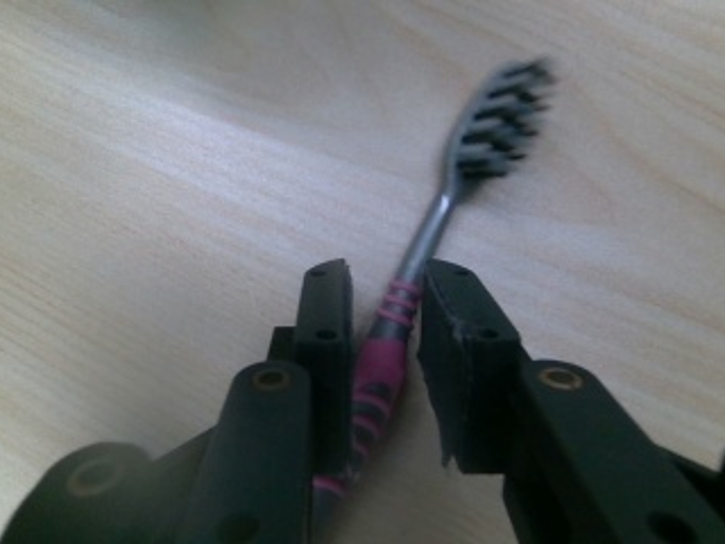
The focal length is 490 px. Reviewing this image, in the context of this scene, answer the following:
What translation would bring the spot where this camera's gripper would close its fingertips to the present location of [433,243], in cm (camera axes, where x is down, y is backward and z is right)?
(-1.3, -0.4, 1.3)

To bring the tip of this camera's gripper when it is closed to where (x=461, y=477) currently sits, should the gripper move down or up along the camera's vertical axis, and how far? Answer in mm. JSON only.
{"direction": "down", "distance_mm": 40}

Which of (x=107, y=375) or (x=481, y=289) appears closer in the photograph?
(x=481, y=289)

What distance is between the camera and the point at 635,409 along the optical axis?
0.114 m

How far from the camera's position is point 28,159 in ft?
0.389

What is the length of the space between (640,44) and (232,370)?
0.127 metres

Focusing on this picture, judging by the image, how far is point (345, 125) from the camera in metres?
0.120

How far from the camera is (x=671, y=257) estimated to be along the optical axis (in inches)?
4.64

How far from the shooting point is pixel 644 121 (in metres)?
0.121

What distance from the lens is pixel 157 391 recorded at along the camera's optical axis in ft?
0.370

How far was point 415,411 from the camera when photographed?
104 mm

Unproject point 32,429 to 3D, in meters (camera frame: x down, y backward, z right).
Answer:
(0.037, -0.111, -0.077)

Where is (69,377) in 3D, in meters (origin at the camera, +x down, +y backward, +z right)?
(0.025, -0.113, -0.069)

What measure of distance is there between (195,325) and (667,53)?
0.132 m

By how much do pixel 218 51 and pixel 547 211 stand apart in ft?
0.296

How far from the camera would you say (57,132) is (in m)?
0.119

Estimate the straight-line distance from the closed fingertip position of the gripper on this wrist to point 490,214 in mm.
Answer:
34

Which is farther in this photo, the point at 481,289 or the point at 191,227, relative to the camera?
the point at 191,227

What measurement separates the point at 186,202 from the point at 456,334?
0.247 ft

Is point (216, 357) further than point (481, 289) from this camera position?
Yes

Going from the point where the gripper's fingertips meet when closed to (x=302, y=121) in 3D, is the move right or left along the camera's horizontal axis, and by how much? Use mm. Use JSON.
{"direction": "left", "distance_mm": 19}

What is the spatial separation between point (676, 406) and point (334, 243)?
0.284 feet

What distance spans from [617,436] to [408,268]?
6.3 centimetres

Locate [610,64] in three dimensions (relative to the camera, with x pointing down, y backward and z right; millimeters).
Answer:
(-51, -123, 61)

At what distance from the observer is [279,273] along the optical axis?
0.381 feet
